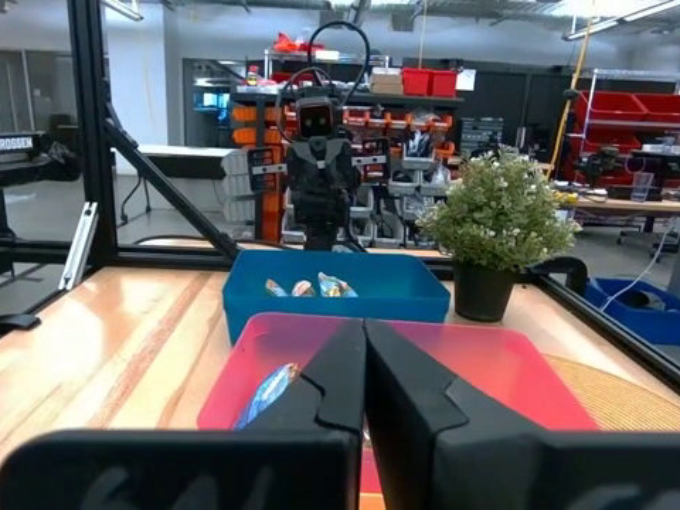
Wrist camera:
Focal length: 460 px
| point (646, 57) z distance from camera | 424 centimeters. |
| farther from viewpoint point (670, 424) vs point (629, 199) | Point (629, 199). |
| point (104, 282) distance from point (631, 123) | 327 centimeters. |
| point (128, 149)/point (631, 123) farther from lens | Point (631, 123). |
| point (184, 320) depth | 57 centimeters. |
| depth reading for point (104, 282) | 68 centimeters. |
| distance between point (670, 424) and point (128, 149) | 76 centimeters. |
